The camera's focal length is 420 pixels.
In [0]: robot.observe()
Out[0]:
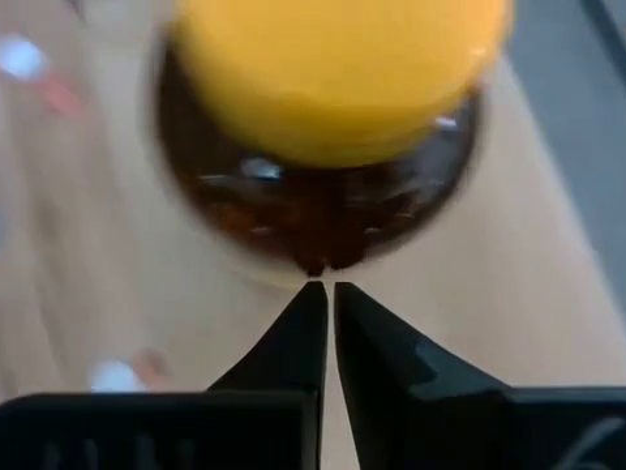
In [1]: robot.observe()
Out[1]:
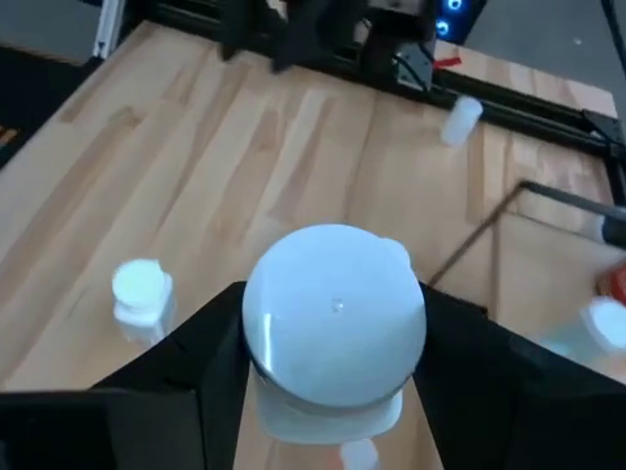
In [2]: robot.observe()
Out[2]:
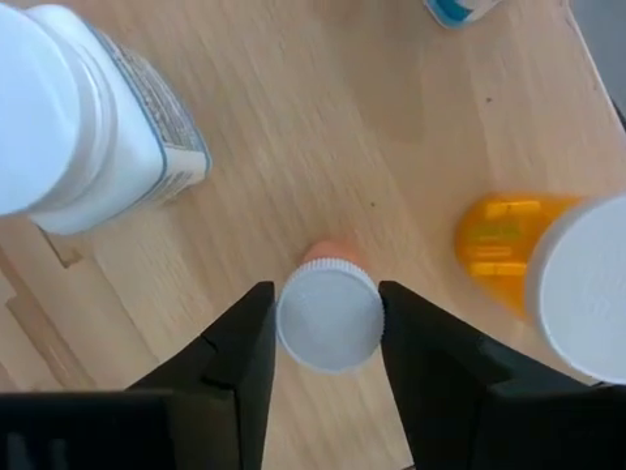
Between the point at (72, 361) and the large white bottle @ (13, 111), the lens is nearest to the large white bottle @ (13, 111).
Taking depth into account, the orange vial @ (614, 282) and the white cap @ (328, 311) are 6.4 centimetres apart.
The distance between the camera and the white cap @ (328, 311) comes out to 9.9 centimetres.
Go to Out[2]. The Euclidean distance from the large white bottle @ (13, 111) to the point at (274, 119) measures 9.6 centimetres.
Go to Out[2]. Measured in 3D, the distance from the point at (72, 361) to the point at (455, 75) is 33.5 centimetres.
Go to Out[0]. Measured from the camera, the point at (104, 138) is 34.1 centimetres away.
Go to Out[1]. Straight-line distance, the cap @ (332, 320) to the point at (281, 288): 1.3 centimetres.
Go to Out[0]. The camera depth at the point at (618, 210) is 138.1 centimetres.
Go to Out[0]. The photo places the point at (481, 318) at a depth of 19.5 centimetres.
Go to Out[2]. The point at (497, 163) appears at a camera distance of 16.6 centimetres.
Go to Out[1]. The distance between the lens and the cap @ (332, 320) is 9.2 centimetres.
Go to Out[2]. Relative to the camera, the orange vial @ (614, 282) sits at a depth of 9.7 centimetres.
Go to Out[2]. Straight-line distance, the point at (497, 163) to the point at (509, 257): 4.3 centimetres.
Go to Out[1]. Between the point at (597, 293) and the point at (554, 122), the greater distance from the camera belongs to the point at (554, 122).
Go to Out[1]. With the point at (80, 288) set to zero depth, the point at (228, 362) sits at -31.6 centimetres.
